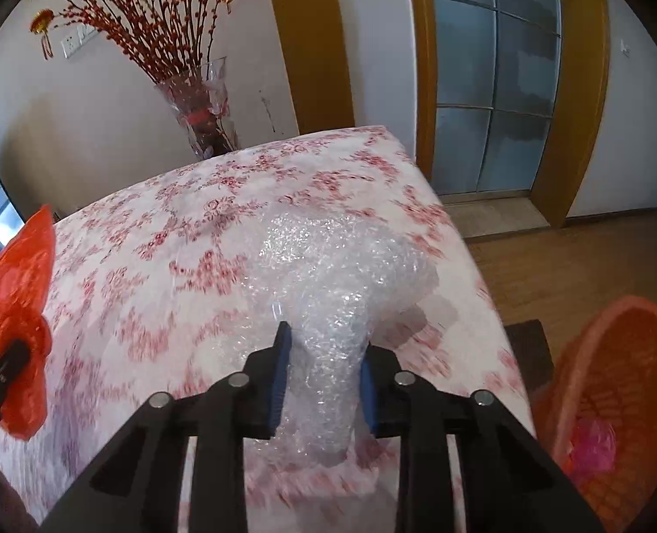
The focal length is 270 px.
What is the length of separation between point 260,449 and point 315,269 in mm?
98

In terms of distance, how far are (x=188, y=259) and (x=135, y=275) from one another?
0.063 m

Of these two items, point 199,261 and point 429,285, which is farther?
point 199,261

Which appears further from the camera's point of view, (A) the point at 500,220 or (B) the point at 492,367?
(A) the point at 500,220

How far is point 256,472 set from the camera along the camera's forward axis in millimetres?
101

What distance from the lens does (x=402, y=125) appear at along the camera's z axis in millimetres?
716

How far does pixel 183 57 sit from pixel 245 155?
0.733 ft

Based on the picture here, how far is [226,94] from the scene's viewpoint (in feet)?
1.225

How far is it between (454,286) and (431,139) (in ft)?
2.478

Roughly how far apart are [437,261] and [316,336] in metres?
0.108

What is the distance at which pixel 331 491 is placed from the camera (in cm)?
9.3

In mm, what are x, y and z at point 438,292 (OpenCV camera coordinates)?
(70, 16, 159)

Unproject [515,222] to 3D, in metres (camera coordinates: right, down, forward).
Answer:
(1.033, -0.241, 1.196)

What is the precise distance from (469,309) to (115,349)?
0.844ft

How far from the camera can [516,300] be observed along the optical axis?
0.927m

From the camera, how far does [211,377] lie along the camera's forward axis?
0.138m

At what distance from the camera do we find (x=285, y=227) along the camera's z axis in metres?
0.147

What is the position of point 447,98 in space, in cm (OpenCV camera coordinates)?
(51.6, -71.8, 89.5)

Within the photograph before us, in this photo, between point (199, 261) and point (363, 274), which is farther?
point (199, 261)

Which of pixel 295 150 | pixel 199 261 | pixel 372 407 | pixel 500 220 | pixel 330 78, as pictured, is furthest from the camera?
pixel 500 220

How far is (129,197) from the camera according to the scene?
12.32 inches

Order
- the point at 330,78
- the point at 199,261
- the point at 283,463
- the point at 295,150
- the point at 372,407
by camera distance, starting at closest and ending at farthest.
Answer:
1. the point at 372,407
2. the point at 283,463
3. the point at 199,261
4. the point at 295,150
5. the point at 330,78

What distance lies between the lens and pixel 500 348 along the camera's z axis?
0.419 feet
